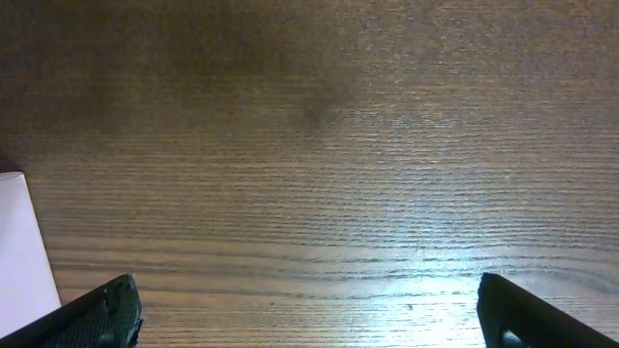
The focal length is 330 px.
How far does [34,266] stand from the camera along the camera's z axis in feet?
0.491

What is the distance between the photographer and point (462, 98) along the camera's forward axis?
15.4cm

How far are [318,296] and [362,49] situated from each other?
4.75 inches

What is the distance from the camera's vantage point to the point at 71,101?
0.476ft

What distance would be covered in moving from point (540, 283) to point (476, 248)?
4.1 cm

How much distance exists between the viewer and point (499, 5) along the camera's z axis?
147 millimetres

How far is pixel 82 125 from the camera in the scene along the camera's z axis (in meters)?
0.147

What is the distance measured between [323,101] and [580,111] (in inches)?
4.76

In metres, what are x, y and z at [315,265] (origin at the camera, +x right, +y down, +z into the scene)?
(0.003, 0.045, 0.166)

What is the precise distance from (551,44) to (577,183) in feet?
0.223

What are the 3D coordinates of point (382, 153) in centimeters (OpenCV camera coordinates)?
(3.4, -1.0, 15.7)

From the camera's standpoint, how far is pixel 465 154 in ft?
0.523

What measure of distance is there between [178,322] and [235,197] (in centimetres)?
7.4

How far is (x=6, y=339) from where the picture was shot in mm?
60

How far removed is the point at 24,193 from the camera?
0.149 meters

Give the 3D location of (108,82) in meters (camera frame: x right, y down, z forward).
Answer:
(-0.090, -0.041, 0.145)

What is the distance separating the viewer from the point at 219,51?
14.5 cm

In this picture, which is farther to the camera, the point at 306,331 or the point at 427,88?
the point at 306,331

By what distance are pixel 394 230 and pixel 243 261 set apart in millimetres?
76
